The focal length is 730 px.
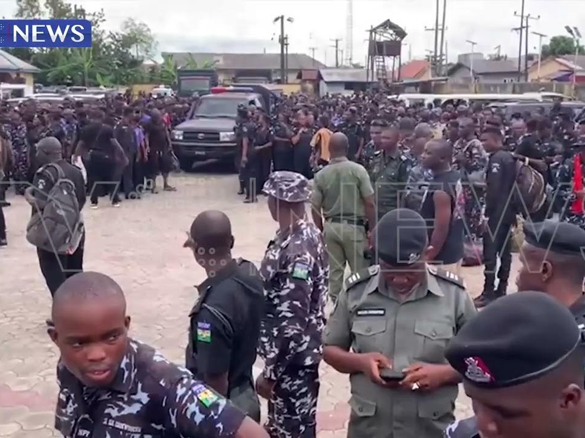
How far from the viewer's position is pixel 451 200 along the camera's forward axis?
18.5 feet

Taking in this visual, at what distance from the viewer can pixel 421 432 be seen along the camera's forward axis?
109 inches

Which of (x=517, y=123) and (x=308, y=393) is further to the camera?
(x=517, y=123)

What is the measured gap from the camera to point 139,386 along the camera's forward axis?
1.85m

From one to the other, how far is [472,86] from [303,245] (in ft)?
123

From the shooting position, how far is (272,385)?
3502 mm

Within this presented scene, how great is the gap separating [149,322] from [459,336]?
5.23 meters

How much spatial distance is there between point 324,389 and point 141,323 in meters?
2.06

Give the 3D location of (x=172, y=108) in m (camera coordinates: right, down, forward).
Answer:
(-3.14, -2.90, 19.21)

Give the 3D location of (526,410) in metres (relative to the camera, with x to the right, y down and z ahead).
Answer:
(0.46, 0.38, 1.44)

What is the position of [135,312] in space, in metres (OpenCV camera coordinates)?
(-1.44, 0.87, 6.74)

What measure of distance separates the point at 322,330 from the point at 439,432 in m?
0.95

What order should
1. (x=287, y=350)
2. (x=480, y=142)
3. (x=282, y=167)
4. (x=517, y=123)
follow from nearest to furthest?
(x=287, y=350) → (x=480, y=142) → (x=517, y=123) → (x=282, y=167)

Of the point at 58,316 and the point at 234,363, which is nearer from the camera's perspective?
the point at 58,316

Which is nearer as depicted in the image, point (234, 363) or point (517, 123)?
point (234, 363)

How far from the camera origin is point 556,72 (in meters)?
64.3

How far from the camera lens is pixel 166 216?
37.2ft

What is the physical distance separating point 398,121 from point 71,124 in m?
6.65

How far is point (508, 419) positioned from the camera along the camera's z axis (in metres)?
1.46

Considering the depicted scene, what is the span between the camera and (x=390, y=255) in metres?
2.78

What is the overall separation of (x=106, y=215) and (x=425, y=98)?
59.6 feet

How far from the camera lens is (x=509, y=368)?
1437mm

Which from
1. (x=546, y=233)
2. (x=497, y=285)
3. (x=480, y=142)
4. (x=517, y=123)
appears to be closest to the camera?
(x=546, y=233)
